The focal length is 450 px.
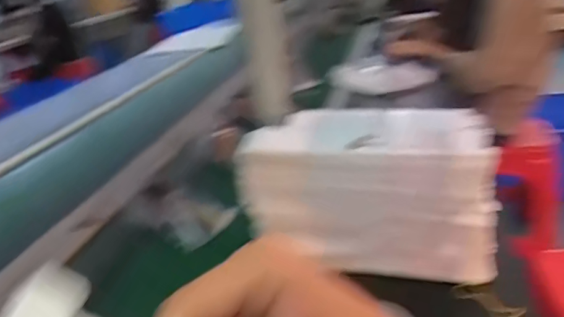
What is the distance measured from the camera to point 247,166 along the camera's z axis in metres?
0.526

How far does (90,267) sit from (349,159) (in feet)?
1.568

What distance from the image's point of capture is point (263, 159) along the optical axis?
0.513 metres

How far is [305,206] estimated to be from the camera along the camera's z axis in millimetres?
540

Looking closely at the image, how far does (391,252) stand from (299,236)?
0.376ft

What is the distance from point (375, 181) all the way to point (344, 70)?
97.8 centimetres

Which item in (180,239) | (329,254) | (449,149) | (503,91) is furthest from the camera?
(503,91)

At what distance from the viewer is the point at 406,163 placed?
0.480 metres

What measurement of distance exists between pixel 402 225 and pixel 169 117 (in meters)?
0.996

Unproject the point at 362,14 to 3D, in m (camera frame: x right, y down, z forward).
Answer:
(0.393, -0.706, 2.203)

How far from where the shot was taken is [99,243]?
2.360ft

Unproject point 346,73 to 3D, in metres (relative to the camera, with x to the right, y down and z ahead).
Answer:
(0.207, -0.272, 1.448)

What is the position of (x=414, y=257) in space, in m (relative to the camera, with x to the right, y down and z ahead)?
(0.162, 0.121, 0.548)

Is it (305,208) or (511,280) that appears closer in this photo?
(305,208)

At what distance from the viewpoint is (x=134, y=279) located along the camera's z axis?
2.324ft

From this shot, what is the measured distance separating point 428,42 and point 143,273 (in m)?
1.118

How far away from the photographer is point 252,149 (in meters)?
0.511

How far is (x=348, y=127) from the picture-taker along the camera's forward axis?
1.769 feet

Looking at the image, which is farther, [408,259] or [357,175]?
[408,259]

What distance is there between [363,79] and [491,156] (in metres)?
1.031

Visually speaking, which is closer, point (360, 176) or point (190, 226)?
point (360, 176)

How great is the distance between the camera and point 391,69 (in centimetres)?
134.4

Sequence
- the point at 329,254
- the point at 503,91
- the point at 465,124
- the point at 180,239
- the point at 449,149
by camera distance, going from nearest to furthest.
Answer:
1. the point at 449,149
2. the point at 465,124
3. the point at 329,254
4. the point at 180,239
5. the point at 503,91
